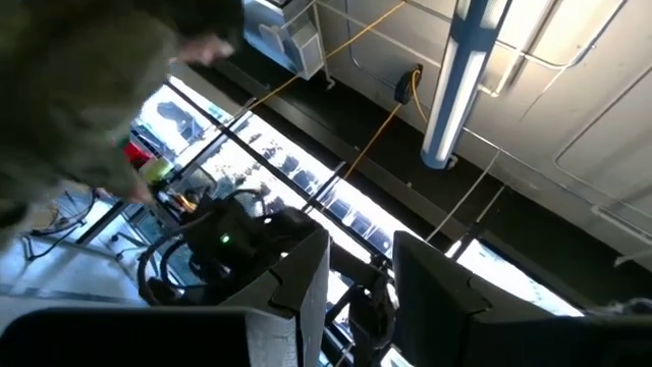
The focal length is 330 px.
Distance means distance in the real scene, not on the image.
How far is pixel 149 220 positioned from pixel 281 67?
233.7 cm

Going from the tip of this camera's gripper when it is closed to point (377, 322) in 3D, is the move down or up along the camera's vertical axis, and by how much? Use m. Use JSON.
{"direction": "down", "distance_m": 0.216}

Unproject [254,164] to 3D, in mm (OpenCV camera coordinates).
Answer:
(-856, -255, 3777)

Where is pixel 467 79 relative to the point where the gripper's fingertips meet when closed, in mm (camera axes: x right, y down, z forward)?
(734, -601, 1660)

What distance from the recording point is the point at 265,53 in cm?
374.5

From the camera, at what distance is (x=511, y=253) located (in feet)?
10.34

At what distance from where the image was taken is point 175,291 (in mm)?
414

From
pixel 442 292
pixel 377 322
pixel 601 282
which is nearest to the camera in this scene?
pixel 442 292

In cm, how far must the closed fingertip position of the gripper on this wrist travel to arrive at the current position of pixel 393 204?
350.5

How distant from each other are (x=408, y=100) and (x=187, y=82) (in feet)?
9.14

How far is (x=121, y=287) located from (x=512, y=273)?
3.52m

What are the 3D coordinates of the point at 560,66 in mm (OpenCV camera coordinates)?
(1490, -772, 2098)

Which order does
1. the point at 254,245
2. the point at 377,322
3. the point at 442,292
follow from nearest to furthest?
the point at 442,292 < the point at 254,245 < the point at 377,322

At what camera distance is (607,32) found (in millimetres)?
1824

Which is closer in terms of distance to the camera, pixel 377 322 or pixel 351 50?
pixel 377 322

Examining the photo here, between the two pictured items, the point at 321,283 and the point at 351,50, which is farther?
the point at 351,50

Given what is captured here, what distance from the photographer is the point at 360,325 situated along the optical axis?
596mm

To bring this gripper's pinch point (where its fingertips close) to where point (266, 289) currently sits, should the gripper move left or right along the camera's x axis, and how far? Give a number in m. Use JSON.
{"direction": "left", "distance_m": 0.023}

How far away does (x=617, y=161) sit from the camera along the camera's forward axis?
2.37 meters

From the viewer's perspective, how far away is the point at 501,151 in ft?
10.05

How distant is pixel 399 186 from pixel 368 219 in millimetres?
488

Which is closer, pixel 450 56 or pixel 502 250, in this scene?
pixel 450 56

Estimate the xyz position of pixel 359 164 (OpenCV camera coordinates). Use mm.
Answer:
(329, -244, 3616)

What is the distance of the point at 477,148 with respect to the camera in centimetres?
328.7

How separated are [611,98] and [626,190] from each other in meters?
0.87

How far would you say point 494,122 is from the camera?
9.437 feet

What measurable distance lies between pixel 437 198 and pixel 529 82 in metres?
1.41
